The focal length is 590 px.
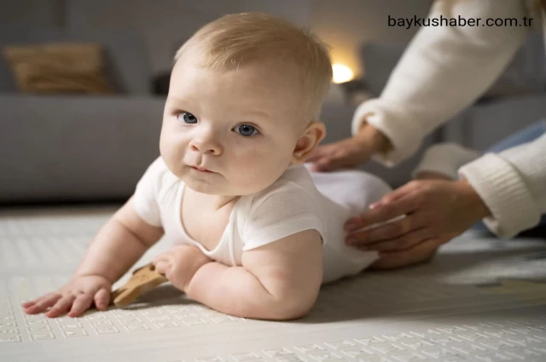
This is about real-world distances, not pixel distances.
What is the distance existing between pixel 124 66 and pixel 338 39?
4.69 ft

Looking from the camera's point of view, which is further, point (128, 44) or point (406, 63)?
point (128, 44)

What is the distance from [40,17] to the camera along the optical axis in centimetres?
266

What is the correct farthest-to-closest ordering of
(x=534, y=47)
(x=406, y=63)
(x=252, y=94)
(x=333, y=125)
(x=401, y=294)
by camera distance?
(x=534, y=47)
(x=333, y=125)
(x=406, y=63)
(x=401, y=294)
(x=252, y=94)

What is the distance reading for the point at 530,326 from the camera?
59 centimetres

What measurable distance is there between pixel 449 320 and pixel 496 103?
59.9 inches

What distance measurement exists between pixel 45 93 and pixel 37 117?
47 cm

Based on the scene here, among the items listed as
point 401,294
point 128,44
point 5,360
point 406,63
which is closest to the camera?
point 5,360

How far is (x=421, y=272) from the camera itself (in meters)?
0.85

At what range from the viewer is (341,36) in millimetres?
3307

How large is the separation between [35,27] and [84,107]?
32.4 inches

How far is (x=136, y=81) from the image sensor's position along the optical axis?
229 cm

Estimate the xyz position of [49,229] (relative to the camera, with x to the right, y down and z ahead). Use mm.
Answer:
(-448, 97, 1178)

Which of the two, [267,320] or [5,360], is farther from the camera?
[267,320]

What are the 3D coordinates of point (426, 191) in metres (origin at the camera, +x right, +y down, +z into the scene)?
(0.21, 0.01, 0.79)

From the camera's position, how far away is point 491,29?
3.41 feet

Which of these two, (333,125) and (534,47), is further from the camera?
(534,47)

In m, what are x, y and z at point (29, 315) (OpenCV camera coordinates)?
(-0.25, 0.14, 0.61)

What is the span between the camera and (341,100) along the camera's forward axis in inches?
104

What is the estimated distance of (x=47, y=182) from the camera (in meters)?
1.56

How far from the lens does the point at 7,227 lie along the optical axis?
1.19m

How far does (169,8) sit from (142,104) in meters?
1.37

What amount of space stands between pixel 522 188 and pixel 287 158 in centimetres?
37
